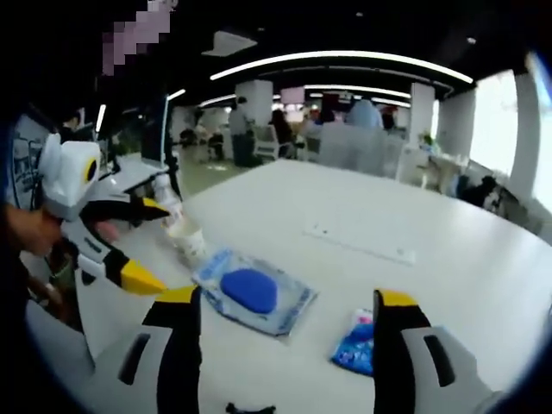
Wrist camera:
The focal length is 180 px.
What's nearer the camera in this picture, the spot at x=217, y=115 or the spot at x=266, y=301?
Options: the spot at x=266, y=301 | the spot at x=217, y=115
Answer:
the spot at x=266, y=301
Which sits further from the lens, the spot at x=286, y=339 or the spot at x=358, y=141?
Options: the spot at x=286, y=339 | the spot at x=358, y=141
Answer:
the spot at x=358, y=141
Is the spot at x=248, y=350 set back farther from the camera than the spot at x=143, y=297?
Options: No | Yes
Answer:
No
How far back from the lens is the spot at x=321, y=326?
Options: 237 mm | 109 mm | 50 mm
Answer:
237 mm
Quick check: how far is the spot at x=321, y=326 from the spot at x=143, y=297?
Options: 164 mm | 81 mm | 335 mm
Answer:
335 mm
